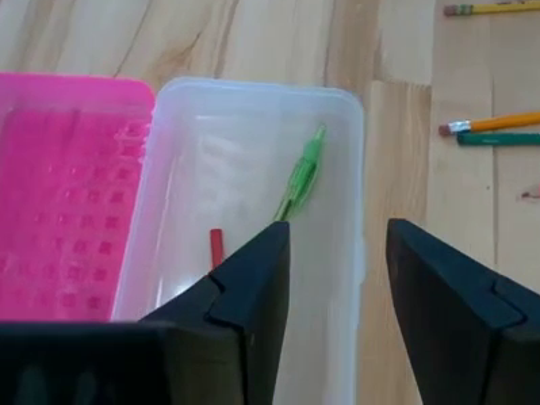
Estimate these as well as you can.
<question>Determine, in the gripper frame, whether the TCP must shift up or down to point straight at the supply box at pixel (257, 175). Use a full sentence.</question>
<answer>For pointing at the supply box at pixel (257, 175), the required vertical shift in the gripper's frame is down.</answer>
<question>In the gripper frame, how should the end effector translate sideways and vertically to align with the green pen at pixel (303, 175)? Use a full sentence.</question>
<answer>The sideways and vertical offset from the gripper's axis to the green pen at pixel (303, 175) is 1 cm left and 5 cm down.</answer>
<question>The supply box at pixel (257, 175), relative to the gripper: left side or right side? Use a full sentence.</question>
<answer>To center on the supply box at pixel (257, 175), the arm must translate left.</answer>
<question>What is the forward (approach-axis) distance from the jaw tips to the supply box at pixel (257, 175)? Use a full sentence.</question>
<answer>The fingertips would draw even with the supply box at pixel (257, 175) after a forward move of 18 cm.</answer>
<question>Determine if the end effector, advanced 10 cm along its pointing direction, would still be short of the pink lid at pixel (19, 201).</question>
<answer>yes</answer>
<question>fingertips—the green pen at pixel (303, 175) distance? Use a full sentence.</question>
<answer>The green pen at pixel (303, 175) sits 18 cm from the gripper's fingertips.</answer>
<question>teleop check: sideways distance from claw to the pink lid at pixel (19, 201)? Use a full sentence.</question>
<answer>The lateral move that lines the hand up with the pink lid at pixel (19, 201) is 20 cm left.</answer>
